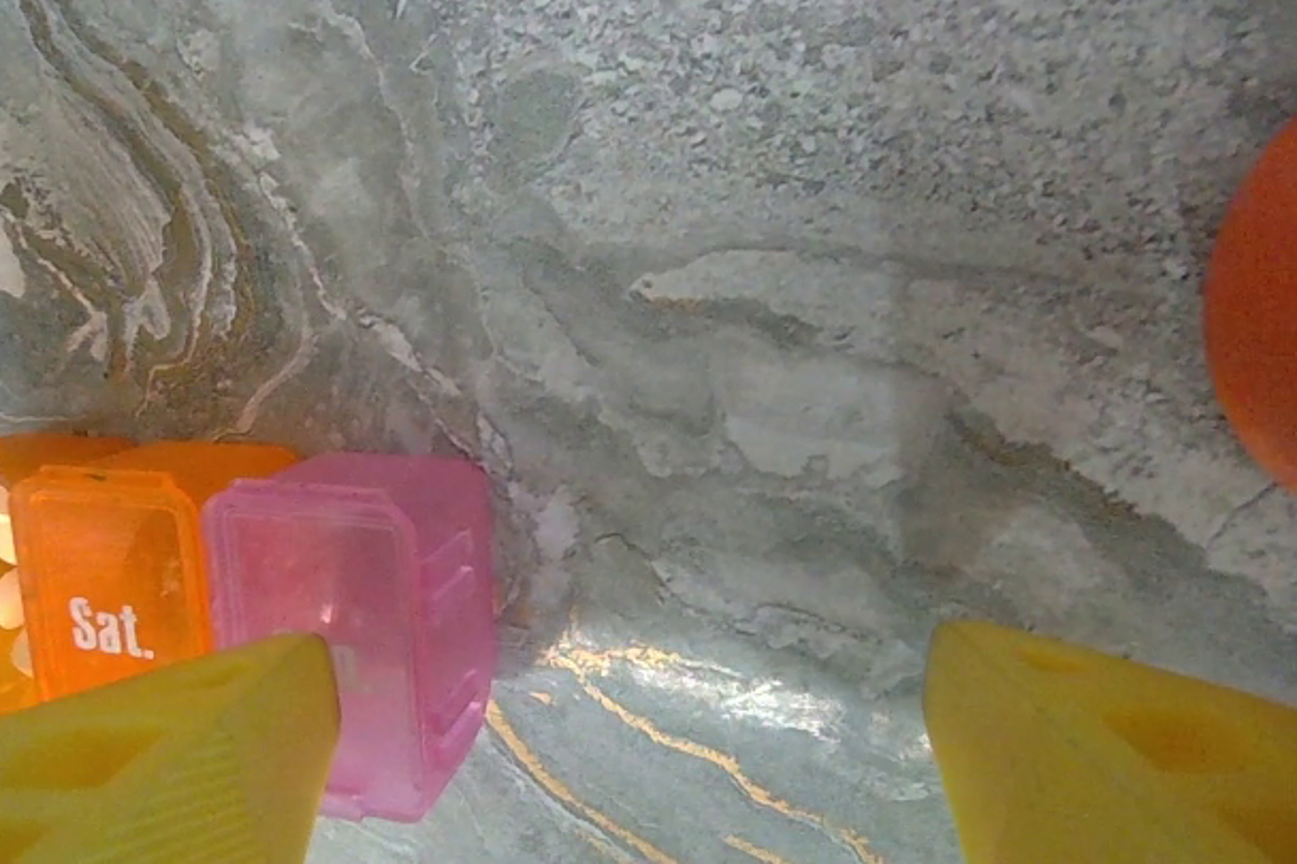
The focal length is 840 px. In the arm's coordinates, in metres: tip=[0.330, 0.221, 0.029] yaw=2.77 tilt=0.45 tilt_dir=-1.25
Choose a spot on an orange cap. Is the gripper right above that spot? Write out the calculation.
Orange cap: at (1255, 261)
Spot straight below the gripper: (662, 616)
Error right in the image ≈ 0.060 m
Error up in the image ≈ 0.044 m
Image right, in the arm's axes = (cos(yaw), sin(yaw)) = (cos(2.77), sin(2.77)) = (-0.932, 0.363)
Image up, in the arm's axes = (-sin(yaw), cos(yaw)) = (-0.363, -0.932)
Move = error right × image right + error up × image up = 0.060 × (-0.932, 0.363) + 0.044 × (-0.363, -0.932) = (-0.072, -0.019) m
Goal = tip + move = (0.330, 0.221) + (-0.072, -0.019) = (0.258, 0.202) m
Length of the move = √((-0.072)² + (-0.019)²) = 0.074 m
Lined up (within 0.02 m)? 0.074 ≥ 0.02, so no
